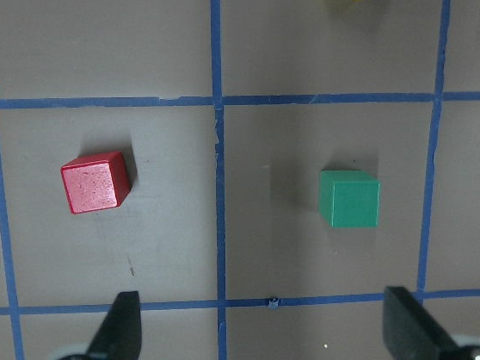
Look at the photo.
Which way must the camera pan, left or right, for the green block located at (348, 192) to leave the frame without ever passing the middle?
Left
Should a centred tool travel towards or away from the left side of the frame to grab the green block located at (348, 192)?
Away from
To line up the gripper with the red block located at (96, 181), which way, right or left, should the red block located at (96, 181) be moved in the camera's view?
Right
